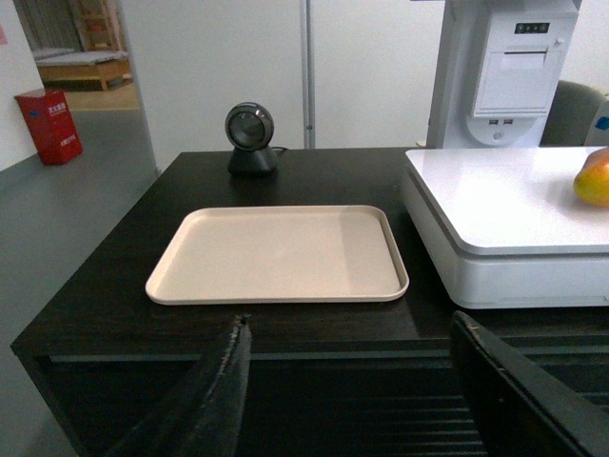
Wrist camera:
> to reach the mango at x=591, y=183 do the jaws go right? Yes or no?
Yes.
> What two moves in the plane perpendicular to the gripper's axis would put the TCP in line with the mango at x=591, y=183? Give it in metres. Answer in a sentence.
In the gripper's frame, pointing the fingers straight at the mango at x=591, y=183 calls for a shift of 0.281 m right and 0.083 m down.
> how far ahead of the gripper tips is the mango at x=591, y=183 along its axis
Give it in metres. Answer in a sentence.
Along the tool axis, the mango at x=591, y=183 sits beyond the tool tip by 0.289 m.
